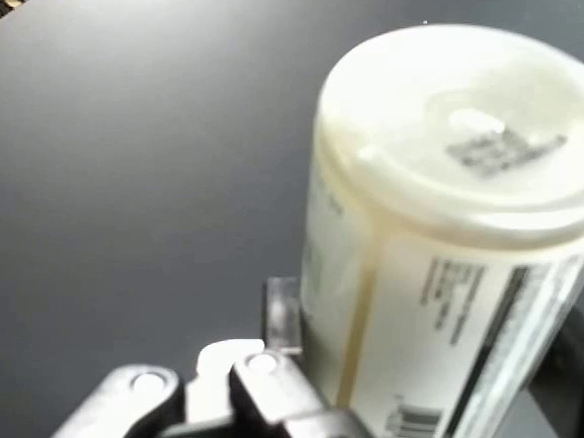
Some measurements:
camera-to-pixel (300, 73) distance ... 19.4 in
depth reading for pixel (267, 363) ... 4.8 in
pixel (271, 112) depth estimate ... 18.5 in
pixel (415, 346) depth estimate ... 4.9 in
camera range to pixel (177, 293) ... 15.4 in
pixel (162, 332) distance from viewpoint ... 14.8 in
